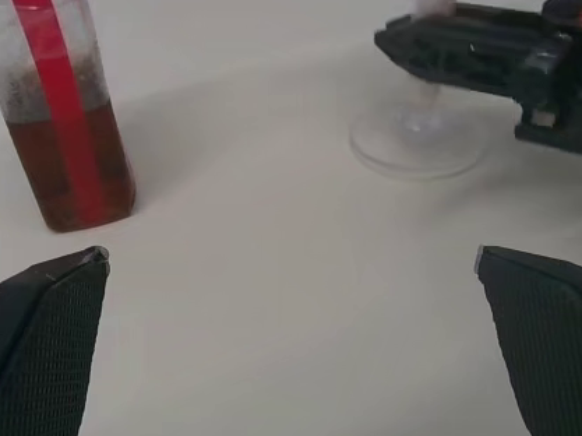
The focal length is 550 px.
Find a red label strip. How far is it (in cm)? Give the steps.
Pixel: (34, 25)
Endpoints: (31, 50), (64, 39)
Size in pixels = sqrt((64 - 31)**2 + (50 - 39)**2) = 35 px
Real size ~ 1.3 cm
Depth = focal length * real size / size in pixels = 550 * 1.3 / 35 = 20.4 cm
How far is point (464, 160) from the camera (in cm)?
28.1
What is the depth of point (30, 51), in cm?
19.9
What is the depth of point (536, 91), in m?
0.194
